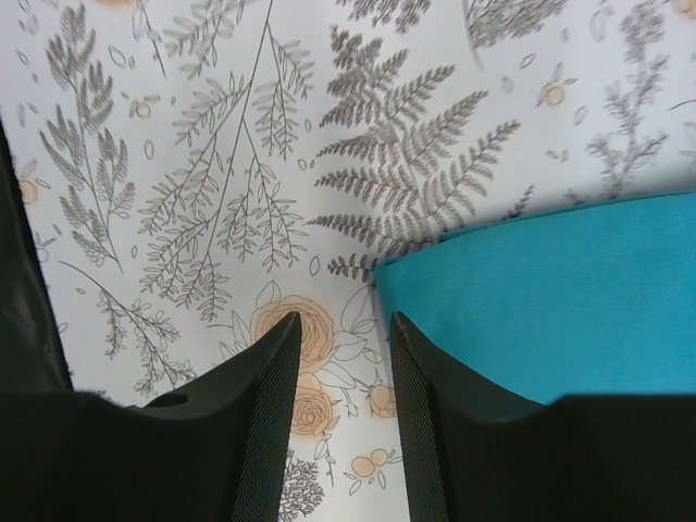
**Question:** How far in front of the end effector tip, along its axis, is the cloth near x=561, y=303? Give it in inches. Digits only.
**Answer:** 0.9

**Question:** does the gripper's pointing line pass within 2 inches of the cloth near x=561, y=303
Reply YES or NO.
**Answer:** NO.

